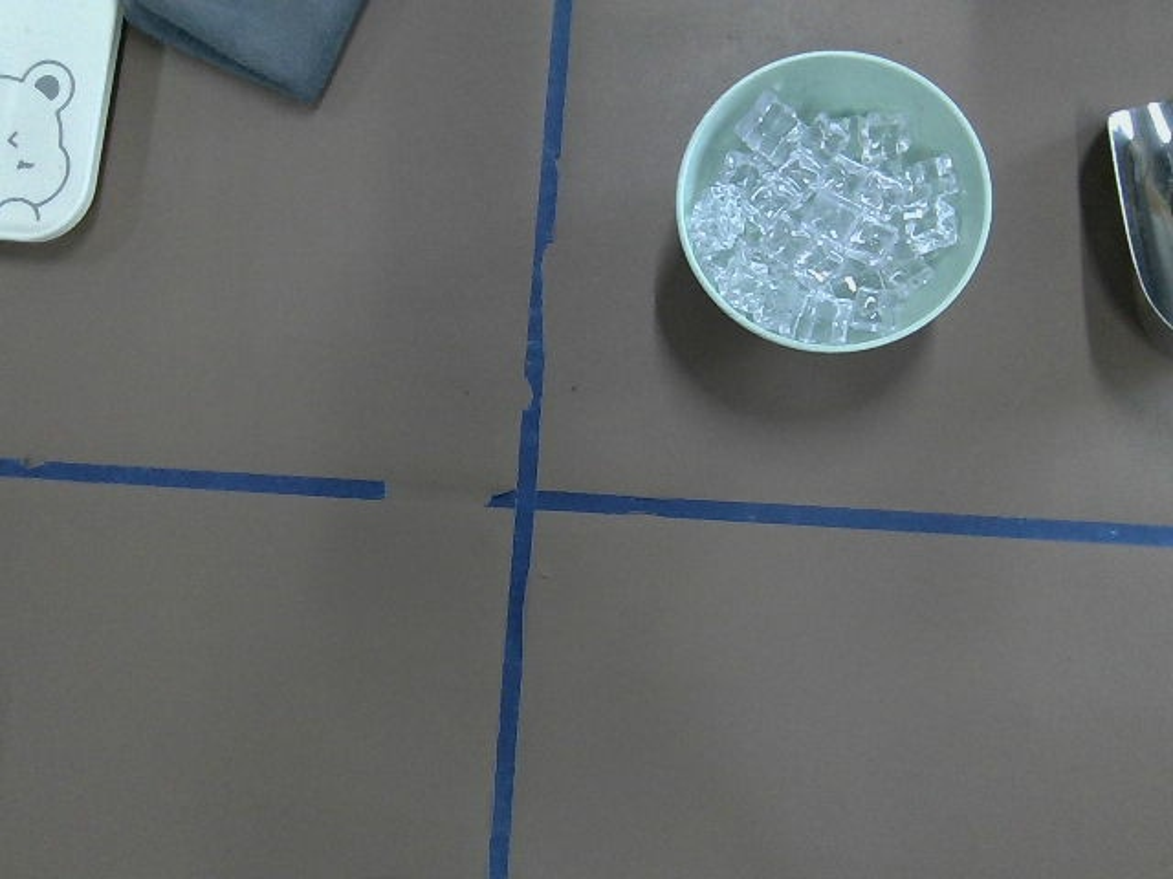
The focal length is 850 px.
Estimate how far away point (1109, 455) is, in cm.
40.8
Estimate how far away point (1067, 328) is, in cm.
41.5
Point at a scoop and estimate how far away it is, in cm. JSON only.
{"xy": [1139, 129], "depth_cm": 40.6}
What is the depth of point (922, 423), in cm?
41.6
